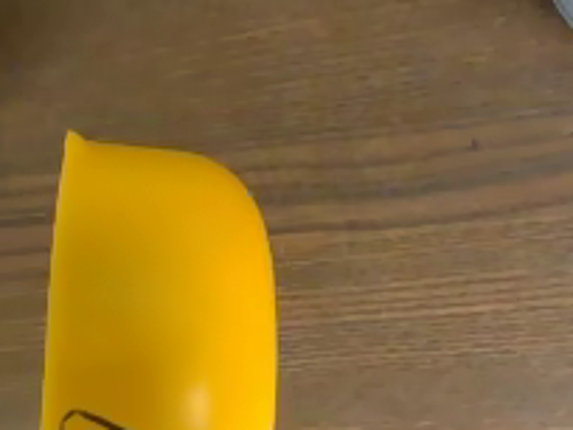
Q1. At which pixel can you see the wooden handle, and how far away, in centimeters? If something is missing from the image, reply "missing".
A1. missing

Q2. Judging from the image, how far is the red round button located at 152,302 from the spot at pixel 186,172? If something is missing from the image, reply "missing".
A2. missing

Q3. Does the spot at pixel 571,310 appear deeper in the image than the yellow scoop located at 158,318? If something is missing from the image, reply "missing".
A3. yes

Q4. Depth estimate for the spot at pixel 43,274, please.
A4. 30.8 cm

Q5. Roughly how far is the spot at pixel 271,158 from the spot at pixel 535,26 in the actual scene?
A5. 8.7 cm

